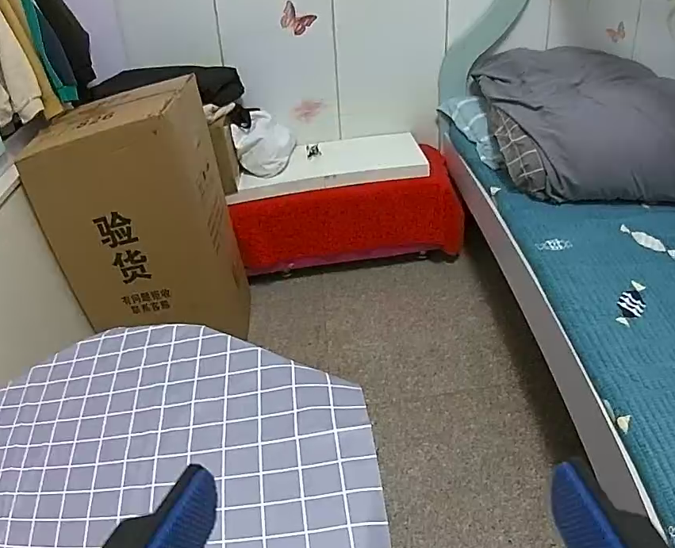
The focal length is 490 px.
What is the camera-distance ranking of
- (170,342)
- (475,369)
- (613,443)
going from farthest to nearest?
1. (475,369)
2. (613,443)
3. (170,342)

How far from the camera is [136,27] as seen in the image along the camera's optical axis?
4.811 feet

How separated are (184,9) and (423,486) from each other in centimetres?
167.3

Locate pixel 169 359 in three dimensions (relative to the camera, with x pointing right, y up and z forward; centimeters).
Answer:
(-20.7, -10.0, 56.7)

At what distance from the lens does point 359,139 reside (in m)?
1.815

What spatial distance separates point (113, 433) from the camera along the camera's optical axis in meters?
0.487

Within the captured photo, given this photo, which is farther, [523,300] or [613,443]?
[523,300]

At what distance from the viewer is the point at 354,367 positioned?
56.91 inches

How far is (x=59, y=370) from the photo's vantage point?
57.5cm

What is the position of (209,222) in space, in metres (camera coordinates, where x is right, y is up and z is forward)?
(-0.345, 0.143, 1.280)

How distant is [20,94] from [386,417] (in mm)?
1367

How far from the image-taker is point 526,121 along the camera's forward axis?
1255mm

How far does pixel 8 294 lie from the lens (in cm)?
98.5

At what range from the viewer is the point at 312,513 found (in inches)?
15.45

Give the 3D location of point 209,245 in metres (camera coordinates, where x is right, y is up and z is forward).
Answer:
(-0.343, 0.081, 1.281)

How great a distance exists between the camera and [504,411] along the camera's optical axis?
1251mm

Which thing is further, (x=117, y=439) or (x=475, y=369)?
(x=475, y=369)

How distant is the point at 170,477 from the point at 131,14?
5.266 feet

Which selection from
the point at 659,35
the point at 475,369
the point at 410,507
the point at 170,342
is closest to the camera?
the point at 170,342

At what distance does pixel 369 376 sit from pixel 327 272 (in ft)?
1.745

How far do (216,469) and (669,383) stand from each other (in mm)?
810

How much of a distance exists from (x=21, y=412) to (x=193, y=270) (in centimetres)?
78.2
